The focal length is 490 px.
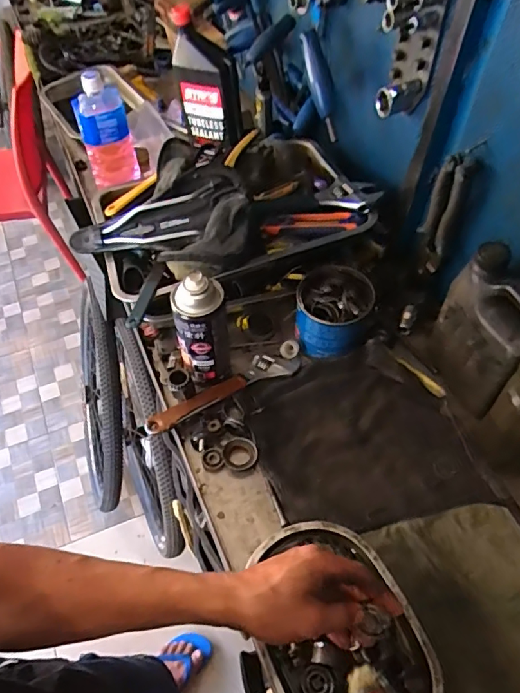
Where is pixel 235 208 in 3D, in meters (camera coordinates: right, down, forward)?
(-0.034, -0.176, 0.656)

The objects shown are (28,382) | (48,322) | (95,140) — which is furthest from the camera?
(48,322)

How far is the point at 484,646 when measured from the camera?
1.598 feet

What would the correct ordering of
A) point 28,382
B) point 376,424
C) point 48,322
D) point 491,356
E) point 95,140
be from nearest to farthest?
point 491,356, point 376,424, point 95,140, point 28,382, point 48,322

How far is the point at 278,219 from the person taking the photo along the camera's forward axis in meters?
0.737

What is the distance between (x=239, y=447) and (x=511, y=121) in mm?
466

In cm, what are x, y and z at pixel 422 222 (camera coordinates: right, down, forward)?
(21.4, -16.2, 69.4)

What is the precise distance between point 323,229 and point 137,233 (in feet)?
0.885

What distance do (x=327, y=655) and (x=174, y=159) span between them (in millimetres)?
728

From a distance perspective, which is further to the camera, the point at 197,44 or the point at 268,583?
the point at 197,44

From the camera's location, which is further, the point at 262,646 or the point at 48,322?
the point at 48,322

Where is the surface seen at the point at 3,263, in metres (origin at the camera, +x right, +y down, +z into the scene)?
(-1.128, -0.358, 2.110)

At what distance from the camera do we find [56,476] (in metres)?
1.482

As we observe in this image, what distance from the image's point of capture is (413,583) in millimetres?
524

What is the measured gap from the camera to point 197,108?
90.5 centimetres

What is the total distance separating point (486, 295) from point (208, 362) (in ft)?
1.086

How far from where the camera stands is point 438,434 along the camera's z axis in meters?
0.634

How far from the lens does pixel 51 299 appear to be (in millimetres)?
1976

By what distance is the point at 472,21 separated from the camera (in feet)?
1.790

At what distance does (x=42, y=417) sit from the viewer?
1.640 metres

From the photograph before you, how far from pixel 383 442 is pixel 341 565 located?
0.829ft

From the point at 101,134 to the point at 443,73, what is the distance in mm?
516
